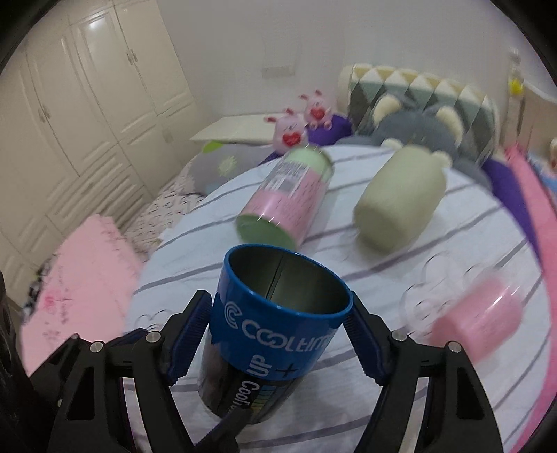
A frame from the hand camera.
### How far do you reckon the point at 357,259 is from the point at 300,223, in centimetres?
Estimated: 6.6 cm.

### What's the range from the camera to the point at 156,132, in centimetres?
The point at 156,132 sits about 135.3 cm away.

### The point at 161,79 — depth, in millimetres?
The depth is 1165 mm.

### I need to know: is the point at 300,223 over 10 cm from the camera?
Yep.

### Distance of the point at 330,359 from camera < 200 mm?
Yep.

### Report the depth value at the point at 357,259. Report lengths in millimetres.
Maybe 196 mm.

